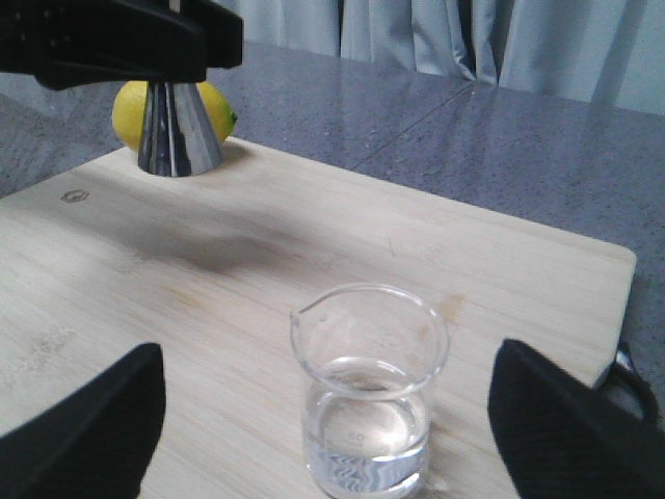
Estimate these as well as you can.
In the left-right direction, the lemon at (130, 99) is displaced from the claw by 141 mm left.
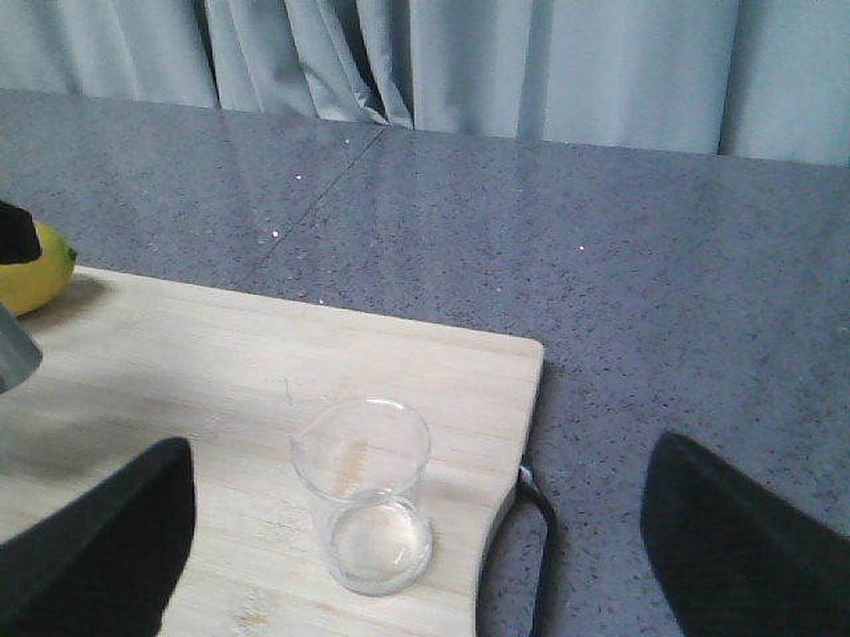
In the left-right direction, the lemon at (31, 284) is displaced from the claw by 221 mm left.
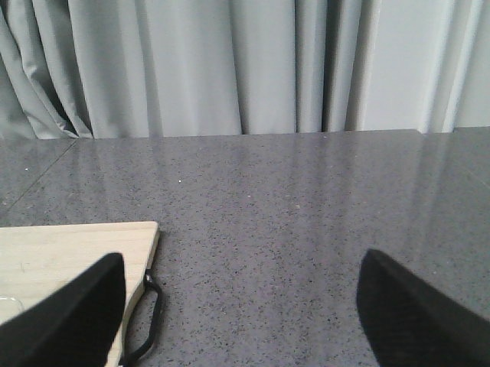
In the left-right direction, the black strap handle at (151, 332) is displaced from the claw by 78 mm left.
